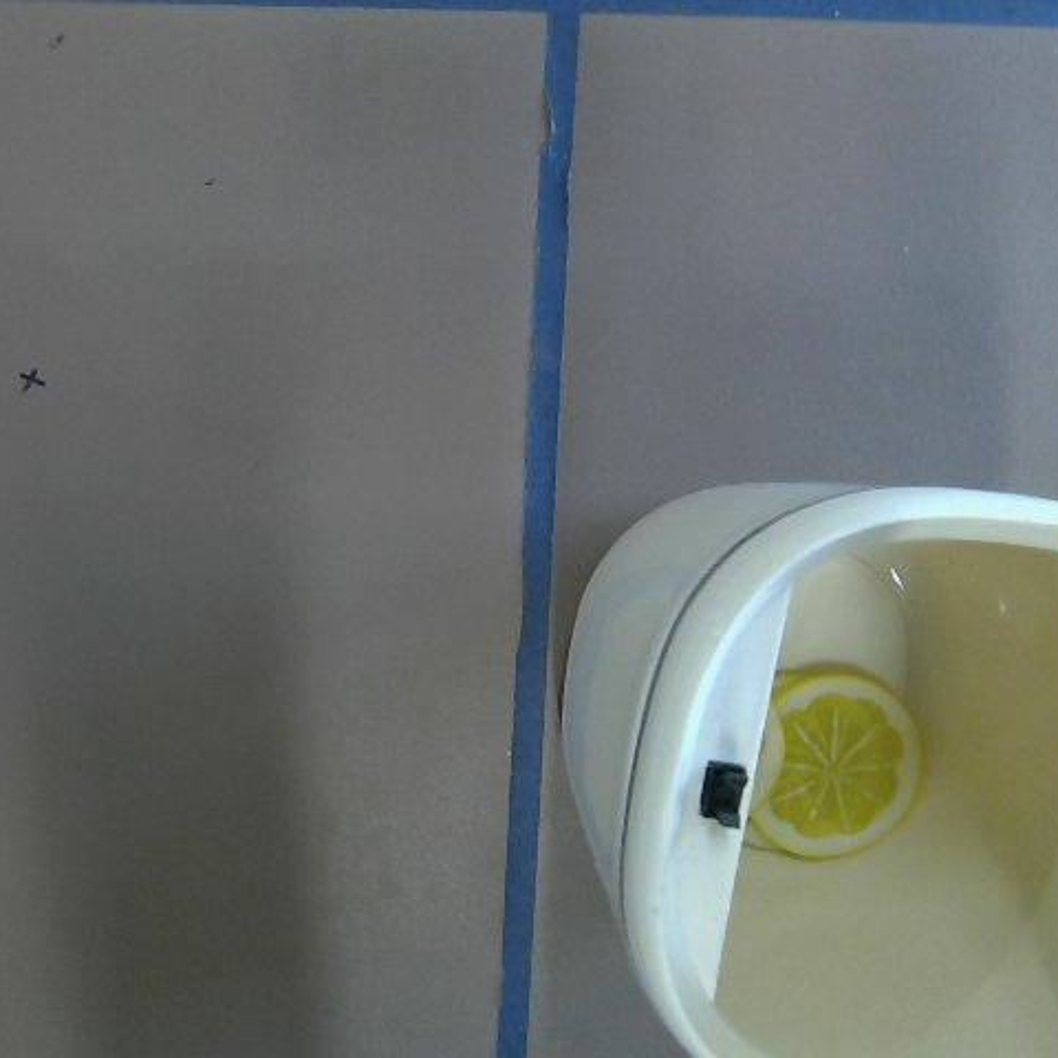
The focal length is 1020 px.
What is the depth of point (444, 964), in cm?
34.5
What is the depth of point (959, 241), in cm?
32.1
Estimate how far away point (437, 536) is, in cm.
33.3
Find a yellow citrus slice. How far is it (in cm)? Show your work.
Pixel: (838, 761)
Opposite edges: (823, 858), (859, 672)
Span in pixels = √((859 − 823)² + (858 − 672)²) = 189 px
Actual span ≈ 6.2 cm
Distance from the camera = focal length × actual span / span in pixels = 1020 × 6.2 / 189 = 33.5 cm
